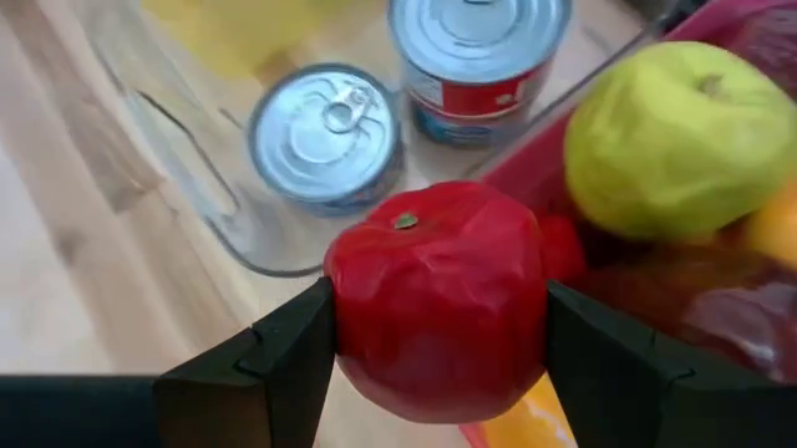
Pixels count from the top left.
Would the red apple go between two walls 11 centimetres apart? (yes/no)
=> yes
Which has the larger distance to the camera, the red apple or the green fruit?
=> I think the green fruit.
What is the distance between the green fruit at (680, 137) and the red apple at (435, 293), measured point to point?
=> About 10.6 centimetres.
